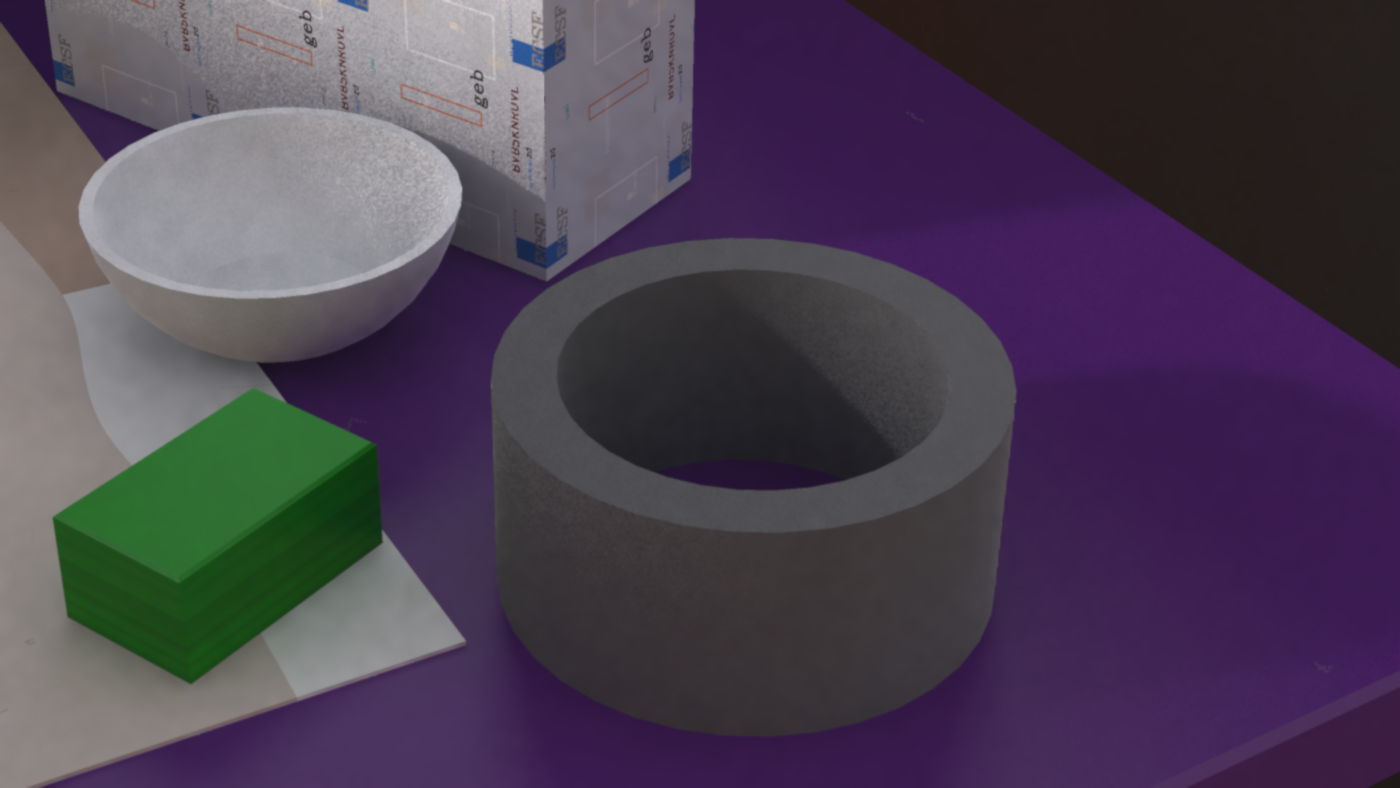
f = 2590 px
How much greater is the camera distance to the bowl at (272,228) than to the block at (219,533)? Tell me briefly. by 12.8 cm
camera distance: pixel (580,315) less than pixel (1366,11)? Answer yes or no. yes
How far off is pixel (793,300) from whoever took this picture? Tell me briefly. I'd say 53.2 cm.
Please tell me whether pixel (1156,751) or pixel (424,22) is farther from the camera. Tell me briefly. Pixel (424,22), by depth.
